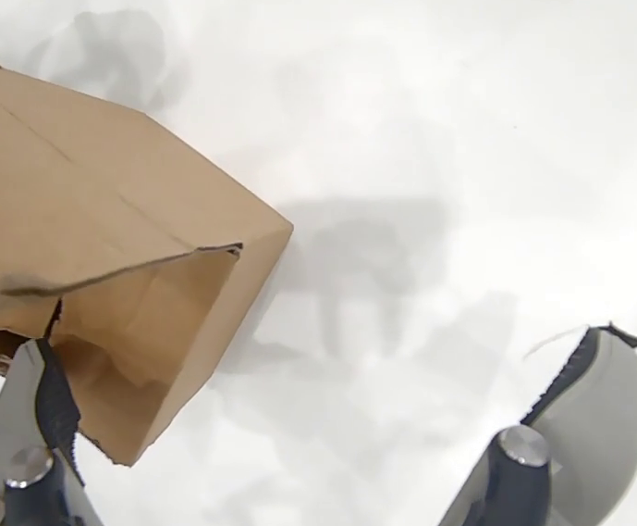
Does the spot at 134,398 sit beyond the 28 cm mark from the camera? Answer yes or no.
no
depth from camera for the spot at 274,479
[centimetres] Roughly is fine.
It's about 21 cm away.
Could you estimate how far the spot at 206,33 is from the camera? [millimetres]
Estimated at 181 mm.
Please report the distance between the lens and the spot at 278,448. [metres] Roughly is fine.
0.21 m or so.
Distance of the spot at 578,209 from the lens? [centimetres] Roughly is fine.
About 18 cm from the camera.
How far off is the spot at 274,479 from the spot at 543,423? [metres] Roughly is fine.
I'd say 0.17 m.
